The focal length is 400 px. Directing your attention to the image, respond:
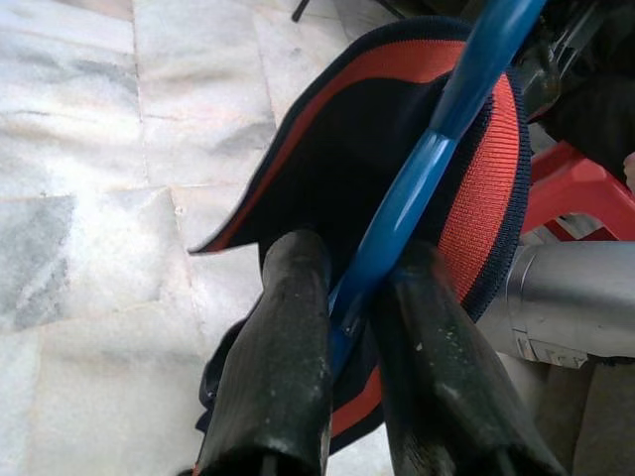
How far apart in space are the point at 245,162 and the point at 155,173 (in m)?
0.204

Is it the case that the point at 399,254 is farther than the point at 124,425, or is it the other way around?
the point at 124,425

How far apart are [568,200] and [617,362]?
1.908 feet

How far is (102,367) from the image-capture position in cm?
66.7

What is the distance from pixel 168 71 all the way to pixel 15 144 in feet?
1.230

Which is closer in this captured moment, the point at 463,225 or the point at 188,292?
the point at 463,225

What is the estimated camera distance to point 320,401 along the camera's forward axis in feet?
0.212

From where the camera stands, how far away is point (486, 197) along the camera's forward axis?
0.296 feet

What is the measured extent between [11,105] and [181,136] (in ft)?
1.086

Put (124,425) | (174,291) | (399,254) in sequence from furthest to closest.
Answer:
1. (174,291)
2. (124,425)
3. (399,254)

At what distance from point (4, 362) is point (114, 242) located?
25.6cm

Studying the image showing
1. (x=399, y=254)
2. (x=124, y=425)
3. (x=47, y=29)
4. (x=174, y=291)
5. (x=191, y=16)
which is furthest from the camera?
(x=191, y=16)

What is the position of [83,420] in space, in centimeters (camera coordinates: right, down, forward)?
(-37.6, 29.0, 62.9)

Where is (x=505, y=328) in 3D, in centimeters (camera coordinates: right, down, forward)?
(14.6, 6.9, 30.8)

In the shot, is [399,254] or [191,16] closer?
[399,254]

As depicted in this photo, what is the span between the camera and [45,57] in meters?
0.870

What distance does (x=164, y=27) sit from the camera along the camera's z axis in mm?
1021

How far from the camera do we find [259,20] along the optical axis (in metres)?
1.164

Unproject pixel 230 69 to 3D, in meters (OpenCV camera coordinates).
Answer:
(-0.231, -0.451, 1.041)

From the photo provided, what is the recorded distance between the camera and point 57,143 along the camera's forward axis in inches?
31.48

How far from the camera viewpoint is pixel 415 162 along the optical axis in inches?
3.05

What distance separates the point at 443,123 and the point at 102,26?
1.152 m

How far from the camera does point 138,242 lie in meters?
0.775
